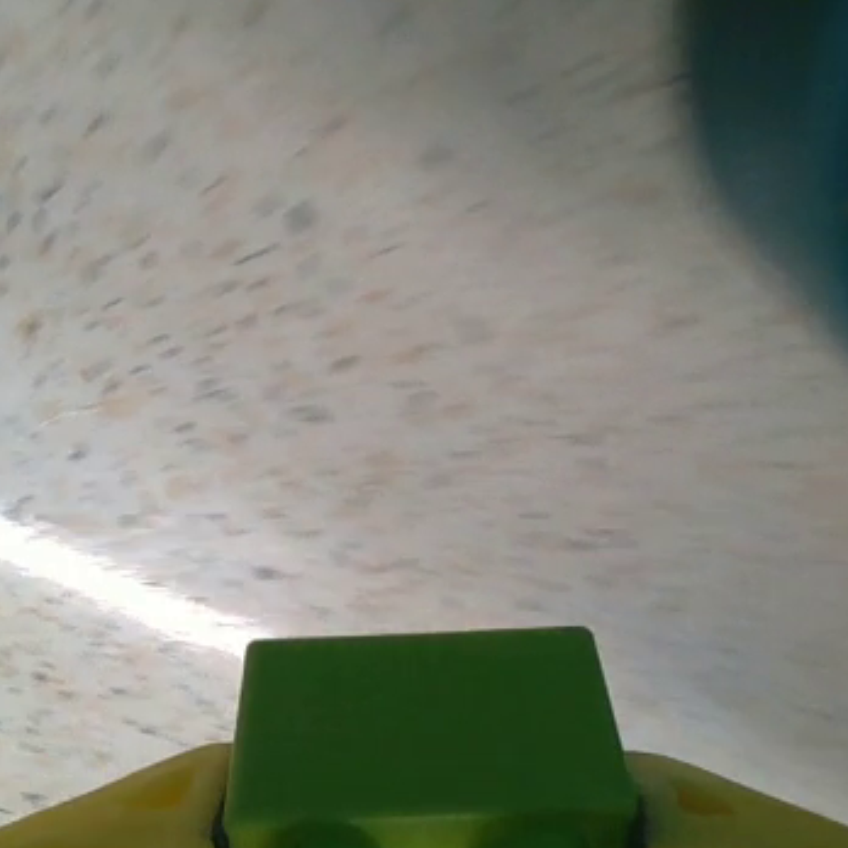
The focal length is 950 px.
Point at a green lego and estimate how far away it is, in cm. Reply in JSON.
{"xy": [432, 795], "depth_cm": 7.7}
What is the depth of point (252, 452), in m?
0.187
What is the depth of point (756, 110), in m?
0.135
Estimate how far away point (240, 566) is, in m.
0.198
